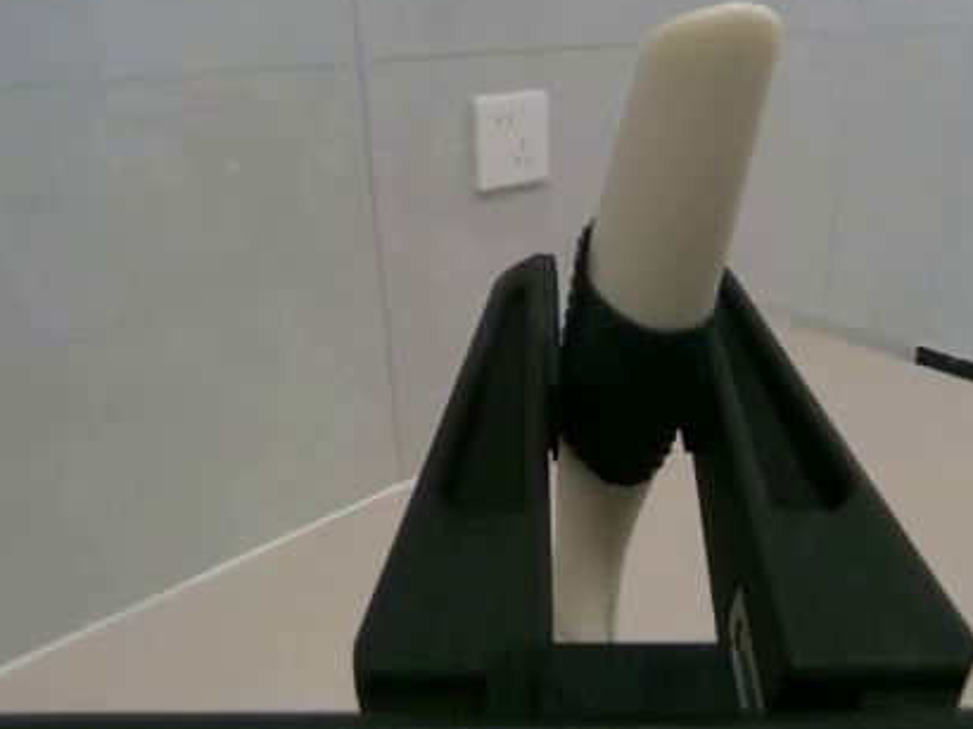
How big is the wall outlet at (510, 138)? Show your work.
True size: about 8.5 cm
Edge pixels: (509, 94), (513, 184)
Size in the image = sqrt((513 - 509)^2 + (184 - 94)^2) = 90 px
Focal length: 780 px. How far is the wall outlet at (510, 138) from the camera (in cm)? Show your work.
Distance = focal length * true size / size in the image = 780 * 8.5 / 90 = 73.7 cm
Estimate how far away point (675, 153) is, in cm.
8.6
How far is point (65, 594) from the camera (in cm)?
56.3
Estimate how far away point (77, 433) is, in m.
0.538
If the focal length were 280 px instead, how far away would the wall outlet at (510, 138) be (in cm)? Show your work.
Distance = focal length * true size / size in the image = 280 * 8.5 / 90 = 26.4 cm
